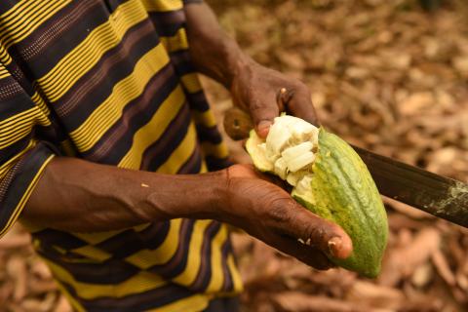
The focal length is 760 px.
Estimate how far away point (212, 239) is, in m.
0.972
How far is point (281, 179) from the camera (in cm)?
78.1
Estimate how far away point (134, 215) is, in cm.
74.4
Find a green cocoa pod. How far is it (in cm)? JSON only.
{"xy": [328, 184], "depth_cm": 73.0}
